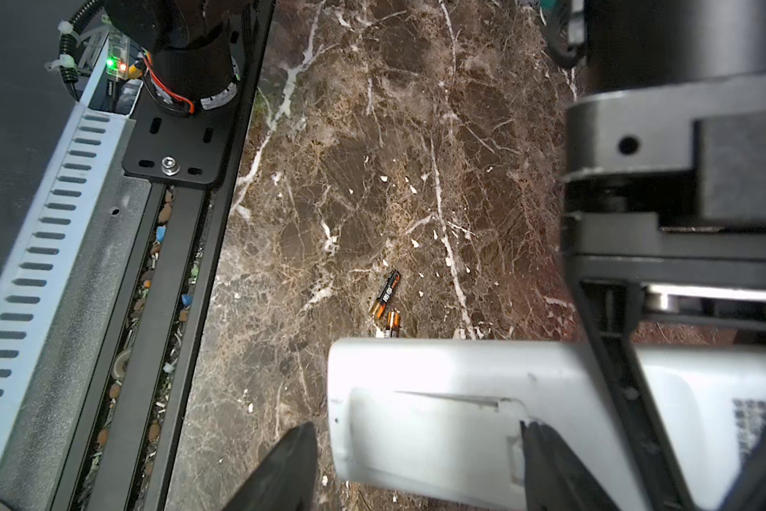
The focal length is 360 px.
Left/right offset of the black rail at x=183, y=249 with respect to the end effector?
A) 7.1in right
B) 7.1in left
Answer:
B) 7.1in left
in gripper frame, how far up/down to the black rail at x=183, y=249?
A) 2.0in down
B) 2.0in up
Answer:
A) 2.0in down
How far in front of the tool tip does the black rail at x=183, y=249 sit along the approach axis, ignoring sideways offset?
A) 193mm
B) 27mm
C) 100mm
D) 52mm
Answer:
A) 193mm
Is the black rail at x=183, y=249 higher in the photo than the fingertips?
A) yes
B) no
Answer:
A) yes
